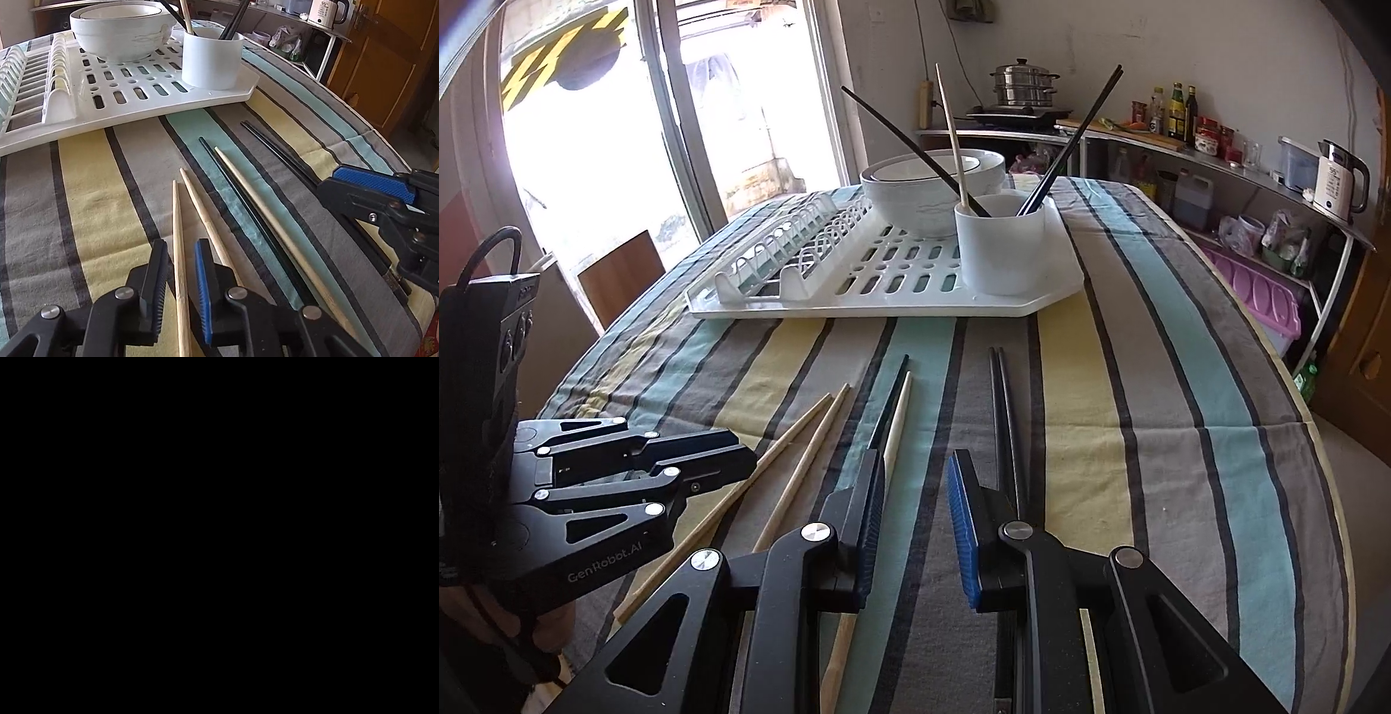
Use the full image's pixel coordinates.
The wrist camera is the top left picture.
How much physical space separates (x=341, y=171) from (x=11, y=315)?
22.4 cm

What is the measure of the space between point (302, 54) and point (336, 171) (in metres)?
1.656

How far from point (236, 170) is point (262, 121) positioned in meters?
0.092

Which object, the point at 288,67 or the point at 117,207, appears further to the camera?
the point at 288,67

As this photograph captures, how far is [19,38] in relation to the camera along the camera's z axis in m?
0.843

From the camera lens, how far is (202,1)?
1.254 meters

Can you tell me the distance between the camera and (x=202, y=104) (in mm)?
230

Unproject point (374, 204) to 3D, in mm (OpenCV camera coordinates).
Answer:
(82, 13, 108)

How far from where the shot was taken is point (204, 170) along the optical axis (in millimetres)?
191

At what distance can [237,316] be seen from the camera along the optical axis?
0.073 meters

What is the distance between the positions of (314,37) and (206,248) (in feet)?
5.724

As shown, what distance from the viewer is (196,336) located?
11.0 cm

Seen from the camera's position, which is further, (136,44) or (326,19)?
(326,19)

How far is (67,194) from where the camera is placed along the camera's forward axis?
0.146 meters

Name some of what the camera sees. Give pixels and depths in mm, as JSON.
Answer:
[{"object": "wooden chopstick", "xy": [183, 287], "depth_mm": 125}, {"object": "white utensil cup", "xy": [212, 60], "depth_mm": 235}, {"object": "white drying rack", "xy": [123, 93], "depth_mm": 232}, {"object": "white bowl", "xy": [121, 30], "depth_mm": 231}, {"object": "pale chopstick", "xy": [250, 192], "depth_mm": 183}]

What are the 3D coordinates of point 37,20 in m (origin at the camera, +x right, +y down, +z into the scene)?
(-1.042, -0.984, 0.911)

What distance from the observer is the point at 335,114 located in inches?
12.95

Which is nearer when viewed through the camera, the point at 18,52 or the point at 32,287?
the point at 32,287
